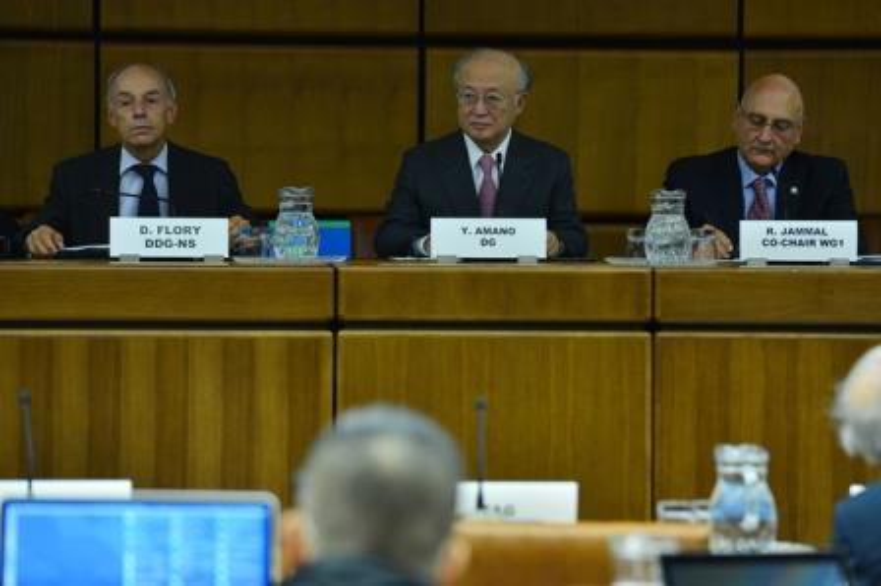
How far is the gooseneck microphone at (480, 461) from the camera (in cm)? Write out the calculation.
Edge pixels: (480, 396), (480, 512)
True size across the line of sight: about 24.9 cm
Apparent size = 512 - 396 = 116 px
Focal length: about 4390 px
Distance = focal length * true size / apparent size = 4390 * 24.9 / 116 = 942.3 cm
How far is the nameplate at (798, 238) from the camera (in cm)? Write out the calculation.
Edge pixels: (738, 241), (858, 241)
True size across the line of sight: about 30.6 cm
Apparent size = 858 - 738 = 120 px
Distance = focal length * true size / apparent size = 4390 * 30.6 / 120 = 1119.5 cm
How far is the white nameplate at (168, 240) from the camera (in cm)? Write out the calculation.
Edge pixels: (109, 237), (229, 238)
True size across the line of sight: about 29.8 cm
Apparent size = sqrt((229 - 109)^2 + (238 - 237)^2) = 120 px
Distance = focal length * true size / apparent size = 4390 * 29.8 / 120 = 1090.2 cm
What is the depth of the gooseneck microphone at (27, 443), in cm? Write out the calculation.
Edge pixels: (23, 389), (33, 496)
True size across the line of sight: about 24.0 cm
Apparent size = sqrt((33 - 23)^2 + (496 - 389)^2) = 107 px
Distance = focal length * true size / apparent size = 4390 * 24.0 / 107 = 984.7 cm
